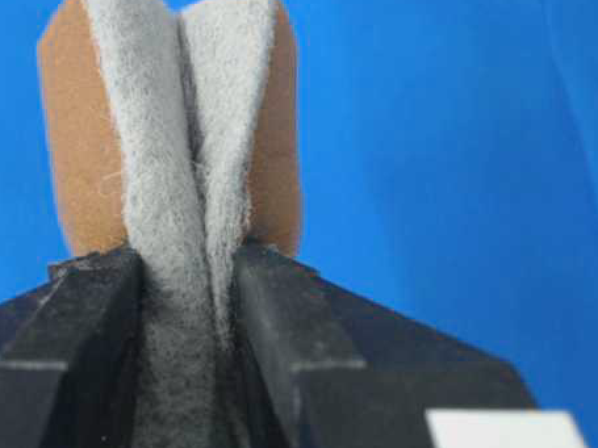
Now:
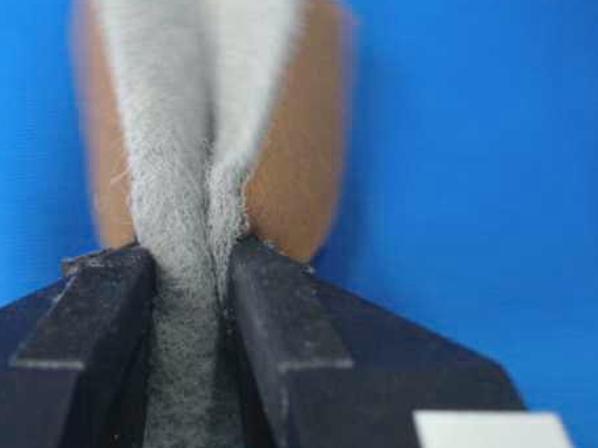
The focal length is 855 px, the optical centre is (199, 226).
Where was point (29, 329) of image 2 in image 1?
on the gripper
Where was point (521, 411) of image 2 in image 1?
on the gripper
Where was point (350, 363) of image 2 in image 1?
on the gripper
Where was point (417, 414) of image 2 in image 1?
on the gripper
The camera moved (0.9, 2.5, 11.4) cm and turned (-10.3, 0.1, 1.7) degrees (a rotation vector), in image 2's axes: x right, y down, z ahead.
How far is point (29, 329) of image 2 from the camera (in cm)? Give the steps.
Match in image 1: it moves with the camera, so can't triangulate
Estimated depth: about 9.4 cm
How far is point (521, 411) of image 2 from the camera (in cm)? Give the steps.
Match in image 1: it moves with the camera, so can't triangulate
Estimated depth: about 7.3 cm
